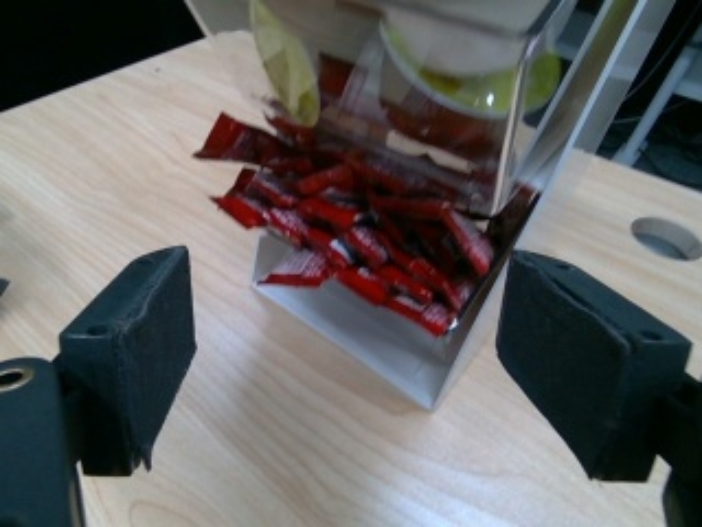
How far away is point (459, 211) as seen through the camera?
178mm

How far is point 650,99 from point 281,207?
74.14 inches

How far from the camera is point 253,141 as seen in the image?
0.707ft

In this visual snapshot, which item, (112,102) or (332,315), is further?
(112,102)

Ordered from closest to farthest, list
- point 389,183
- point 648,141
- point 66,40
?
point 389,183 → point 66,40 → point 648,141

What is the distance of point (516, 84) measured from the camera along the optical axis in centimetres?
11.2

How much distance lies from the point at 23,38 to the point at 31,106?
0.860m

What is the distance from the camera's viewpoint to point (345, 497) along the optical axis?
224mm

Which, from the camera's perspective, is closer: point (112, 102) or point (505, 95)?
point (505, 95)

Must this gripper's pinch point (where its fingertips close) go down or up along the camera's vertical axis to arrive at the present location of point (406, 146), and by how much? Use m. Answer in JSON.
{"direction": "up", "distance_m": 0.046}

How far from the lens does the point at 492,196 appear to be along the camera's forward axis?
162 mm

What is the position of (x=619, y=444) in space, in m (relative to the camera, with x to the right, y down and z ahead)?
(0.040, 0.027, 0.075)

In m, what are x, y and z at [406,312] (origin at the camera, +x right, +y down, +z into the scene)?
(0.022, 0.020, 0.194)

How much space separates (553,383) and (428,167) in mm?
100

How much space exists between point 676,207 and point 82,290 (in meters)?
0.459

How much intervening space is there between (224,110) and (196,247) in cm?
19.4

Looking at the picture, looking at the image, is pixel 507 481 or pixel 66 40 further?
pixel 66 40

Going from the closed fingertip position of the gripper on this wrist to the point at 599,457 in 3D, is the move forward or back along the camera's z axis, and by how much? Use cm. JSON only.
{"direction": "back", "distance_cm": 3.7}

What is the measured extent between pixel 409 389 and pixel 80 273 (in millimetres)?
222

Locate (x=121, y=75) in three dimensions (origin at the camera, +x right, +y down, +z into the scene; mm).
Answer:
(-249, -204, 495)

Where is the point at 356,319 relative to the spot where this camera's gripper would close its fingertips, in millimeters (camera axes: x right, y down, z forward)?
(5, 28, 182)

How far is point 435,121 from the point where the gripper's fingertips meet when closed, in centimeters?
6.2

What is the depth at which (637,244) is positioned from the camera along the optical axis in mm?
374

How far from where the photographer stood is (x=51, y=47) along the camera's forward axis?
1113mm

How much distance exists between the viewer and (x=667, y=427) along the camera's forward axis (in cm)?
7.1

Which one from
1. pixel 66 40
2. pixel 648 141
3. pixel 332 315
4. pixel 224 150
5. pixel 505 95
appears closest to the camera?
pixel 505 95

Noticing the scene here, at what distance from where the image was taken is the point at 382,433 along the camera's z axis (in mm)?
248
